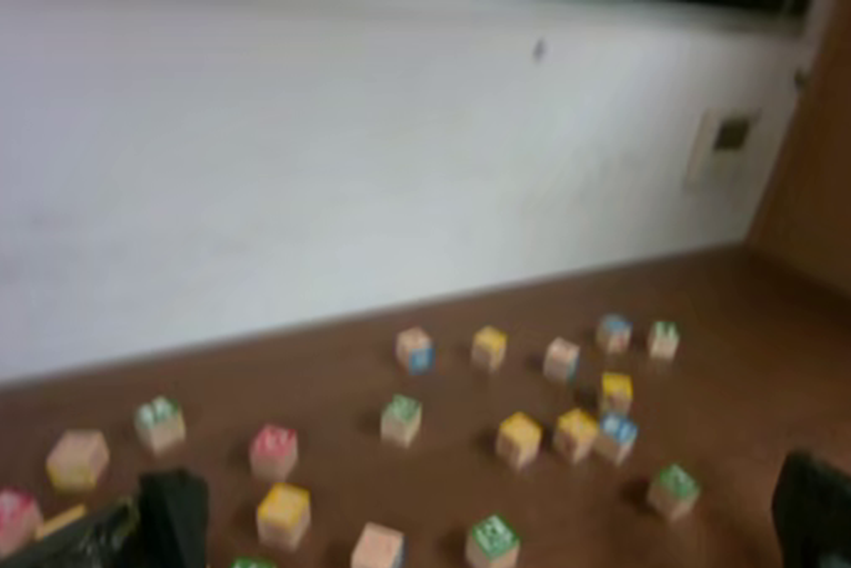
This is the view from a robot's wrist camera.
the wooden cube at pixel 381,543 along-axis offset from the gripper tips	219 mm
pre-approach fingertip alignment for the wooden cube at pixel 381,543	70 mm left and 275 mm down
